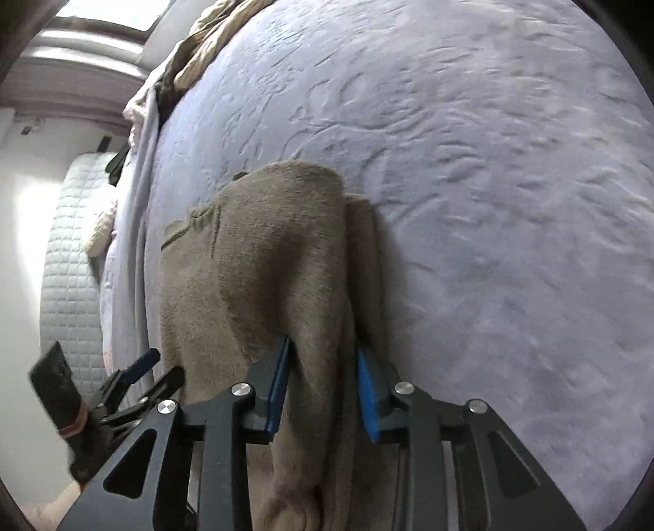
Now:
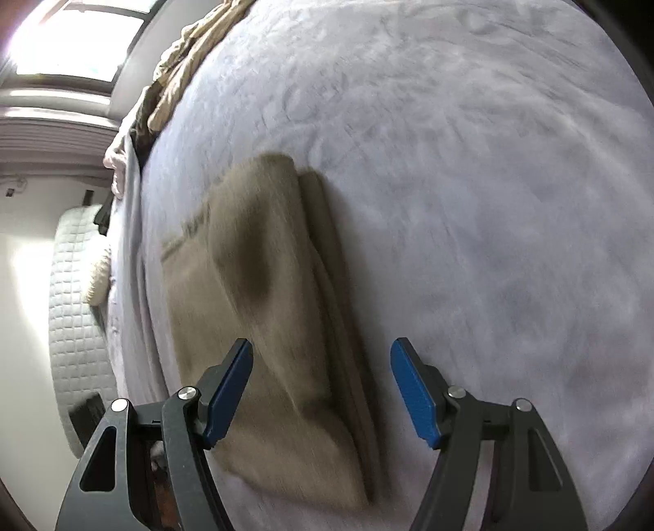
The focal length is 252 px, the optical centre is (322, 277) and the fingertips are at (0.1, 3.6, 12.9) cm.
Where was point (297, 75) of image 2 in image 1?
[363, 62]
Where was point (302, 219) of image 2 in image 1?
[342, 251]
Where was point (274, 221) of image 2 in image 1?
[307, 248]
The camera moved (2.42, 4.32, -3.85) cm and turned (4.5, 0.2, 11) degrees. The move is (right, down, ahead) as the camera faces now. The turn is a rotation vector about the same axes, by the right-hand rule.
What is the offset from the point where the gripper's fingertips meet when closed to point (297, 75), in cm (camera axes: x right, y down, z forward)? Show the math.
Same point in image 1: (363, 62)
Lens distortion: too large to triangulate
Estimated depth ≈ 18.5 cm
Right of the camera ≈ -2.4 cm
Down from the camera ≈ -19.6 cm
From the fingertips = (right, down, depth) − fingertips = (-2.4, -19.6, 18.5) − (0.1, 3.6, 12.9) = (-2.5, -23.2, 5.6) cm
Between the fingers? no
